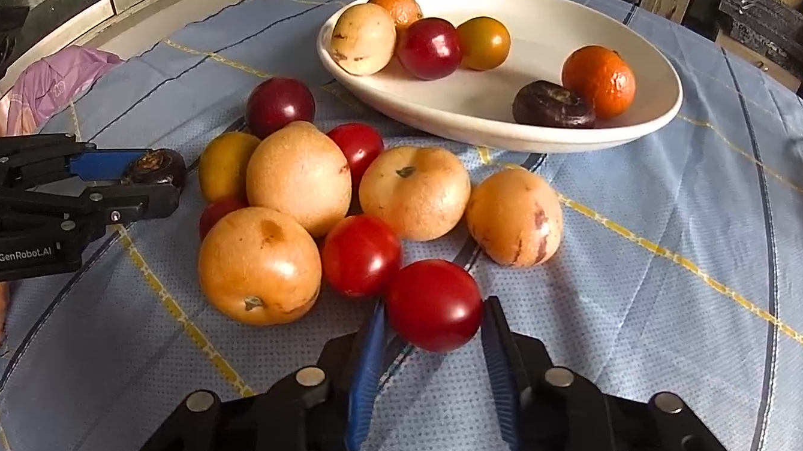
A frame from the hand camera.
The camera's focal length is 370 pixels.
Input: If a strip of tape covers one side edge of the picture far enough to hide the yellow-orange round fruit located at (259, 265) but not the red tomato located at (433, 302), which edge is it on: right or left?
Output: Left.
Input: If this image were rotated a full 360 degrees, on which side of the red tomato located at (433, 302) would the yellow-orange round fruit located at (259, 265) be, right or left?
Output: Left.
